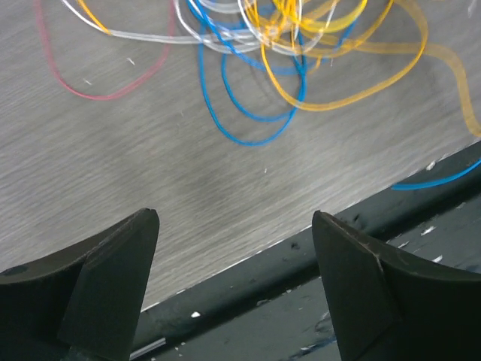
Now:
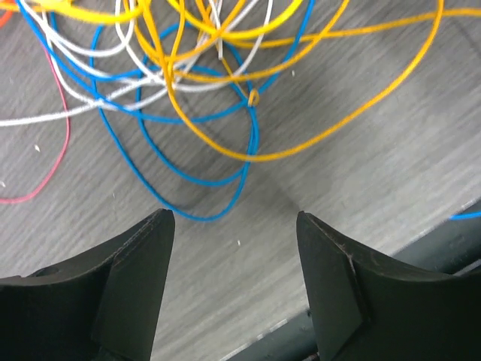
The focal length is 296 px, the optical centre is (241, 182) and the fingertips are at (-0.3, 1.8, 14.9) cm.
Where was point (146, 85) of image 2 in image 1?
[243, 39]
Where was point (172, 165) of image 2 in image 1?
[236, 102]
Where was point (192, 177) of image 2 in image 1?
[248, 114]
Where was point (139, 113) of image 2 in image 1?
[229, 57]
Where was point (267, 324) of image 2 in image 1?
[268, 241]
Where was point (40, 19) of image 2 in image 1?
out of view
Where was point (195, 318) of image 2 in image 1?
[213, 228]
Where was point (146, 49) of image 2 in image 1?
[250, 14]
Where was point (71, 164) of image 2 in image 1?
[156, 82]
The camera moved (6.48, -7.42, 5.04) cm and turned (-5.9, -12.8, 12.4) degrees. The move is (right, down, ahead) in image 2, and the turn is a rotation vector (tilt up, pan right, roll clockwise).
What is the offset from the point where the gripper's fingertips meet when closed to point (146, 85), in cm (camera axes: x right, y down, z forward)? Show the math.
Match in image 1: (243, 39)
Lens distortion: small
Corrected for the turn = (243, 39) rotated by (5.9, 12.8, -12.4) degrees = (275, -7)
Disparity in x = 275 - 146 = 129 px
Pixels from centre = 275 - 241 = 34 px
Depth = (focal length × move right - pixels from centre × move ahead) / disparity = (296 × 6.48 - 34 × 5.04) / 129 = (1918.08 - 171.36) / 129 = 1746.72 / 129 = 13.5 cm
Right of the camera = (x - centre x) × depth / focal length = (146 - 241) × 13.5 / 296 = -4.3 cm
Down from the camera = (y - centre y) × depth / focal length = (85 - 182) × 13.5 / 296 = -4.4 cm
From the fingertips = (right, down, depth) - fingertips = (-4.3, -4.4, 13.5) - (-0.3, 1.8, 14.9) = (-4.0, -6.2, -1.4) cm
Between the fingers? no
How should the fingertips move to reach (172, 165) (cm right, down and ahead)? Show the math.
Match in image 1: (236, 102)
Lens distortion: small
Corrected for the turn = (236, 102) rotated by (5.9, 12.8, -12.4) degrees = (282, 63)
Disparity in x = 282 - 172 = 110 px
Pixels from centre = 282 - 241 = 41 px
Depth = (focal length × move right - pixels from centre × move ahead) / disparity = (296 × 6.48 - 41 × 5.04) / 110 = (1918.08 - 206.64) / 110 = 1711.44 / 110 = 15.6 cm
Right of the camera = (x - centre x) × depth / focal length = (172 - 241) × 15.6 / 296 = -3.6 cm
Down from the camera = (y - centre y) × depth / focal length = (165 - 182) × 15.6 / 296 = -0.9 cm
From the fingertips = (right, down, depth) - fingertips = (-3.6, -0.9, 15.6) - (-0.3, 1.8, 14.9) = (-3.3, -2.7, 0.7) cm
Between the fingers? no
